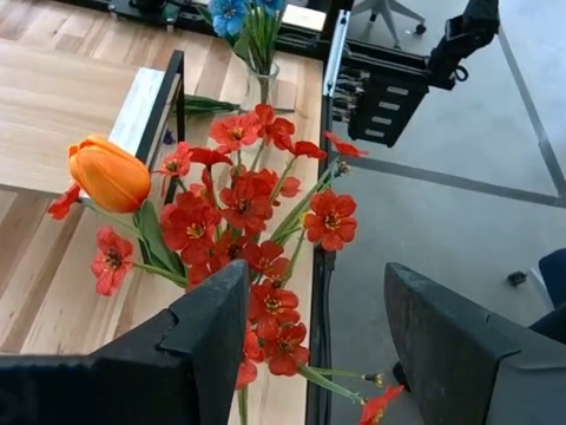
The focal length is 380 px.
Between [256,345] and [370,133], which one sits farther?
[370,133]

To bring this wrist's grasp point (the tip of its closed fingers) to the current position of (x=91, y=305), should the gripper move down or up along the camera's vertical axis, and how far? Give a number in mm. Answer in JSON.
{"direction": "down", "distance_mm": 88}

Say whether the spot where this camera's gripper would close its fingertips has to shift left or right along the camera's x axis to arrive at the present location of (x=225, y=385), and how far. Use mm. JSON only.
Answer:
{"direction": "left", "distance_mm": 23}

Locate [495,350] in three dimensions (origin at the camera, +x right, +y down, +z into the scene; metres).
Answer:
(0.034, 0.022, 0.060)

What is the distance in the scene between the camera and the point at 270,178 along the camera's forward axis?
251 mm

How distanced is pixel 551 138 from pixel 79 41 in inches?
94.55

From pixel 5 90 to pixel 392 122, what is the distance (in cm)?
71.7

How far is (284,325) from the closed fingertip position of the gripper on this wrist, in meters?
0.12

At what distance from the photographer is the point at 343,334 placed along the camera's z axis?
133.7 cm

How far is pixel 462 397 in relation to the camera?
0.07 meters

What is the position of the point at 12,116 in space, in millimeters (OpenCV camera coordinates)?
(-274, -97, 386)

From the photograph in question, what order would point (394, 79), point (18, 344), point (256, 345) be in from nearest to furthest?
point (256, 345)
point (18, 344)
point (394, 79)

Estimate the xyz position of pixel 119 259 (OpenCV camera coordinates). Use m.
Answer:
(-0.086, 0.025, 0.202)

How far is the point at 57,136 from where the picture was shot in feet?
1.26

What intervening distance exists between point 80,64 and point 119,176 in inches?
12.96

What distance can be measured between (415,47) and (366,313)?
1675mm

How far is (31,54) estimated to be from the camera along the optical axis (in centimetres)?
43.8

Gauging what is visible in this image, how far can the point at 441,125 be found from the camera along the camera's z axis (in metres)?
2.03

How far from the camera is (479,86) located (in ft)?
7.51

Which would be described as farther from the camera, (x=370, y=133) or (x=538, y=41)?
(x=538, y=41)

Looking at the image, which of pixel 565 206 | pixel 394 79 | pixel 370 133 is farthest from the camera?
pixel 565 206

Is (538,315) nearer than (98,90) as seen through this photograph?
No

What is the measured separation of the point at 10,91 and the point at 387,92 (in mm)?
663

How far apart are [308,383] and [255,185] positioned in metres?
0.29

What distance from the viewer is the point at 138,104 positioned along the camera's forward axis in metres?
0.43

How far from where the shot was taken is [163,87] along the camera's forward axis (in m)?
0.41

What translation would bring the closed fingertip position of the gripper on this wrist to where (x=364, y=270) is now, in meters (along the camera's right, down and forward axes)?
(0.308, 0.207, 1.373)
